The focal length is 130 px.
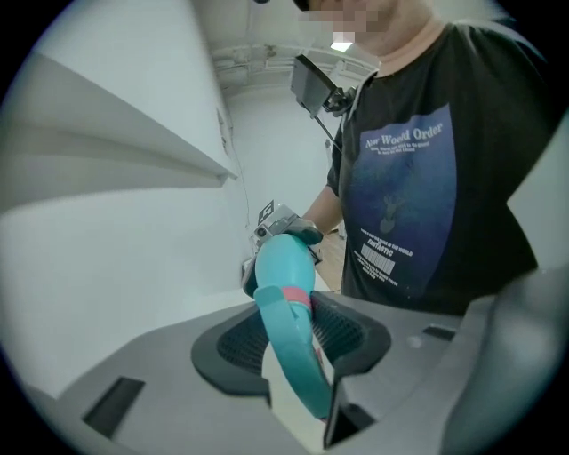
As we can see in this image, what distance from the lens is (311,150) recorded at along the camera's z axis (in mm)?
2259

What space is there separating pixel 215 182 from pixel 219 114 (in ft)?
2.784

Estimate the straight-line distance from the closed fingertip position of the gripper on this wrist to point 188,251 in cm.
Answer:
65.5

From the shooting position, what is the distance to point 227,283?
94.7 centimetres

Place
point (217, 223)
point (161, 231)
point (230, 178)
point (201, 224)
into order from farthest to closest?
point (230, 178) → point (217, 223) → point (201, 224) → point (161, 231)

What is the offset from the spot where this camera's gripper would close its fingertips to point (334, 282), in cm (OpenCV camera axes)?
(63.0, 68.9, 155.7)

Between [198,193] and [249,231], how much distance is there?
1546mm

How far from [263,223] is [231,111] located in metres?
2.596

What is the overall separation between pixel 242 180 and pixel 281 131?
1.106m

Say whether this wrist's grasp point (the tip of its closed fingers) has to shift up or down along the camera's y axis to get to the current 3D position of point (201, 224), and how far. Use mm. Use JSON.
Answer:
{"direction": "up", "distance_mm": 68}

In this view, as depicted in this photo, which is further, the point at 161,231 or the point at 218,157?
the point at 218,157

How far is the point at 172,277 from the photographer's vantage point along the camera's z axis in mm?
396

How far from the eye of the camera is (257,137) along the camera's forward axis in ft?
6.493

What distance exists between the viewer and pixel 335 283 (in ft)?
5.414

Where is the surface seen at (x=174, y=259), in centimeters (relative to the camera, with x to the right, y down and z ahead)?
(-44.5, 13.2, 43.5)

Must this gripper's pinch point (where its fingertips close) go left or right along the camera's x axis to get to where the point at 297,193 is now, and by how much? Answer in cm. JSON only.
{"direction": "right", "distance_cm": 18.1}

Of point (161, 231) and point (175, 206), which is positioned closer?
point (161, 231)

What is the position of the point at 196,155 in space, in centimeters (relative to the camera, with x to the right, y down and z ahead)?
(-48.1, -38.0, 59.3)

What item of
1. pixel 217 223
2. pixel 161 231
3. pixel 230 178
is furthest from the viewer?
pixel 230 178

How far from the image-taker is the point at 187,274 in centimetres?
49.5

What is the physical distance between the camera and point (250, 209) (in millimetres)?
2228

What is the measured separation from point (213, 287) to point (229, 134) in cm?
212.2

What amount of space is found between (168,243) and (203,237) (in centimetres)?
33.6

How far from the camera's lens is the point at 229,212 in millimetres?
1601

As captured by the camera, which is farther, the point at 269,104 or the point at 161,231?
the point at 269,104

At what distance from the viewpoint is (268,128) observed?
1981mm

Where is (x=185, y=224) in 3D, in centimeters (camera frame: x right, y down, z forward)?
(-50.3, -1.2, 57.5)
